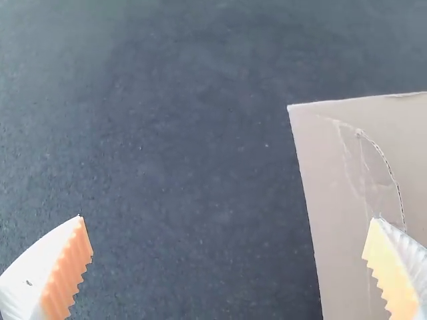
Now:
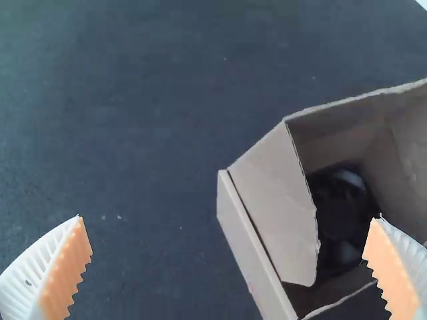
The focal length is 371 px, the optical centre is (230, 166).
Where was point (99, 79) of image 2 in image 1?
[137, 118]
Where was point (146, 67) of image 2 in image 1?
[203, 107]
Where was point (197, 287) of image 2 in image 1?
out of view
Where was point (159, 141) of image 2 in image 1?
[217, 227]
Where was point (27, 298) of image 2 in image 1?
on the gripper
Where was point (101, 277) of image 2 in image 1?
out of view
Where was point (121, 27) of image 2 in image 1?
[169, 40]
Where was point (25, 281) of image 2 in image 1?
on the gripper
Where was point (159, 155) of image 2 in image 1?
[216, 248]
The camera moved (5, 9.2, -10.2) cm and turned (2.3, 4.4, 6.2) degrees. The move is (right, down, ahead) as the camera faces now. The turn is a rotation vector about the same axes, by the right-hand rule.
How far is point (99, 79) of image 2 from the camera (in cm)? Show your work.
Same point in image 1: (137, 118)
Lens distortion: too large to triangulate
Estimated depth ≈ 44.2 cm
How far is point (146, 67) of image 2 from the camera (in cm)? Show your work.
Same point in image 1: (203, 107)
Lens distortion: too large to triangulate
Estimated depth ≈ 45.7 cm
